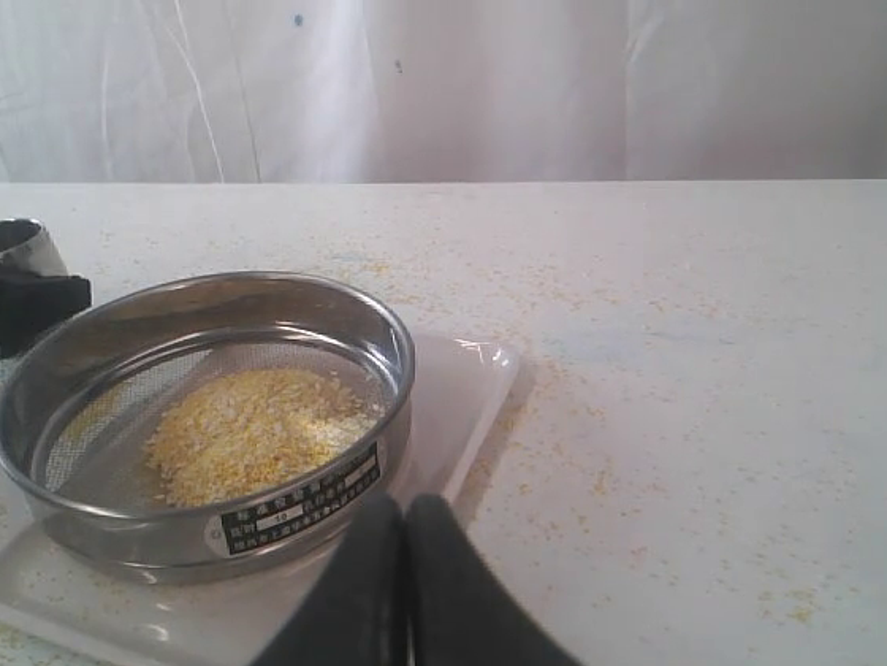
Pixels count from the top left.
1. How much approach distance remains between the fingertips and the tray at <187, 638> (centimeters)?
15.9cm
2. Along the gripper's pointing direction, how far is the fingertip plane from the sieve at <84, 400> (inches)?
11.8in
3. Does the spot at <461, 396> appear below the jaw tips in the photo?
no
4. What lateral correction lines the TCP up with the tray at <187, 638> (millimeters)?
81mm to the left
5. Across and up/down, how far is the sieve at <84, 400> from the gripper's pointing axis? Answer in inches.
6.6in to the left and 4.2in down
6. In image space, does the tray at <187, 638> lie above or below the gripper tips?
below
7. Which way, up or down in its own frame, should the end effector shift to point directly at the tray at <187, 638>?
down
